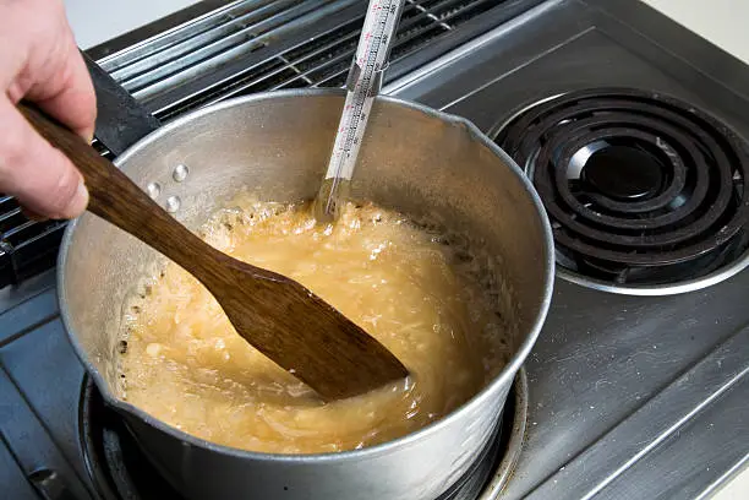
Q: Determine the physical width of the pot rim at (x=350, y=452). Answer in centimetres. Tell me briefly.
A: Somewhere near 20.0 cm.
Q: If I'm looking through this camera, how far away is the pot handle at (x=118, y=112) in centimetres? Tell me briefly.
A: Maybe 62.7 cm.
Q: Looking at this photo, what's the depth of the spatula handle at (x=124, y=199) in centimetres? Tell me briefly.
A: Depth: 53.5 cm.
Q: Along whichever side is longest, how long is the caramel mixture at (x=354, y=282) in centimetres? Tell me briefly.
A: Around 19.7 cm long.
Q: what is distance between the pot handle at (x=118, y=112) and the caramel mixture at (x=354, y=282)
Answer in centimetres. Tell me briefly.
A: Straight line: 15.5 cm.
